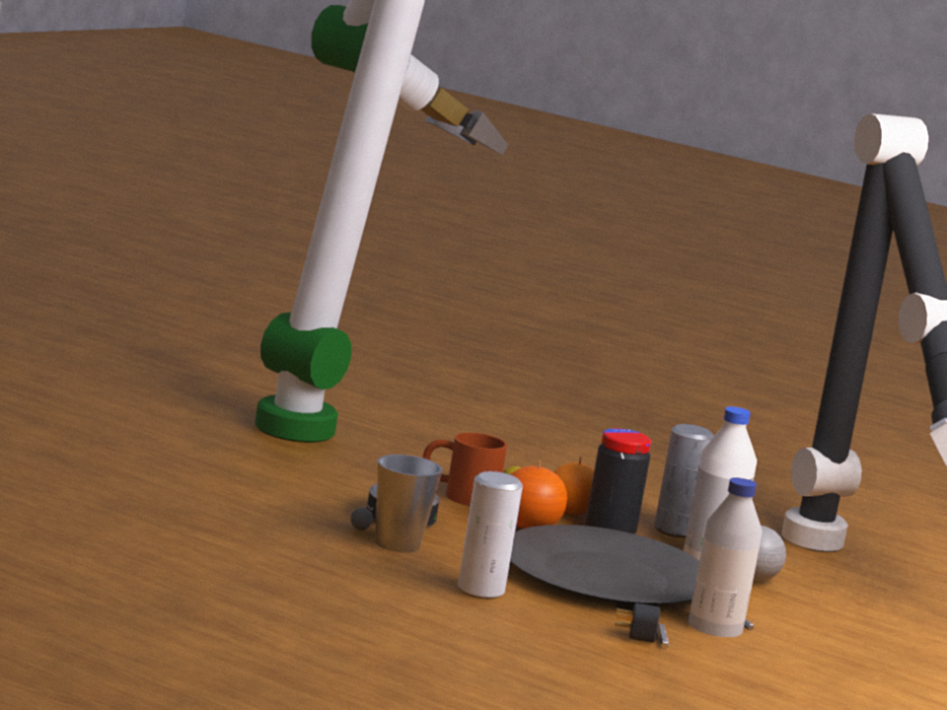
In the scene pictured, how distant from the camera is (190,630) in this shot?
7.841 feet

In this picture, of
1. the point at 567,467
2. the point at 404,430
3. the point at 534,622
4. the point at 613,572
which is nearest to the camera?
the point at 534,622

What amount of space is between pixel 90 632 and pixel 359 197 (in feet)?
2.899

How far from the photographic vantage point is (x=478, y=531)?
2.591 metres

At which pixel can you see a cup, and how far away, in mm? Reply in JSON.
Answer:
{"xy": [404, 501], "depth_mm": 2694}

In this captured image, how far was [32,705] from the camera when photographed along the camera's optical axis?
2156 millimetres

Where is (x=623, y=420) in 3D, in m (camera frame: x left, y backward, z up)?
(-0.218, -3.425, -0.095)

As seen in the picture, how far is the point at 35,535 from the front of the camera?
2.585 meters

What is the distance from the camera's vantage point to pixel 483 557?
102.16 inches

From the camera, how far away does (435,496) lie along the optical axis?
9.273 ft

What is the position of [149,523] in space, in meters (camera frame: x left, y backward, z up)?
(0.368, -2.683, -0.191)

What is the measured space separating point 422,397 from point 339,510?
0.565m

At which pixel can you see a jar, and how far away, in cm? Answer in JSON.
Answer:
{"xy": [619, 480], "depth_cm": 286.5}

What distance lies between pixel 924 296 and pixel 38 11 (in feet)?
12.947

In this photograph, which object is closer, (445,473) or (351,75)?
(445,473)

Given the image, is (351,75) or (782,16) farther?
(351,75)

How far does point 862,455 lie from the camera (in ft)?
11.302

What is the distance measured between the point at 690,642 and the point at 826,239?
265.9 cm

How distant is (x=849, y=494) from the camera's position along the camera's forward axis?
117.11 inches
